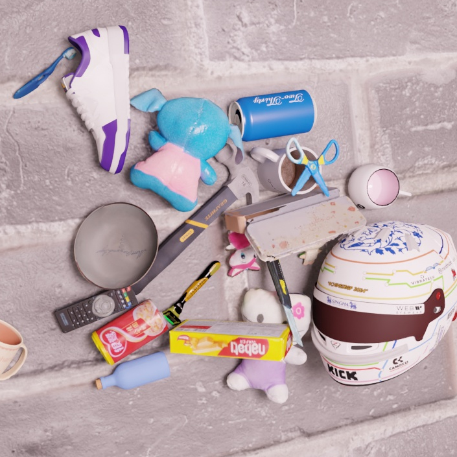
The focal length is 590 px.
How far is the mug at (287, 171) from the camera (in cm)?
108.1
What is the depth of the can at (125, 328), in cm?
104.7
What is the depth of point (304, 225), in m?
1.012
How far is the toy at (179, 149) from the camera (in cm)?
101.9
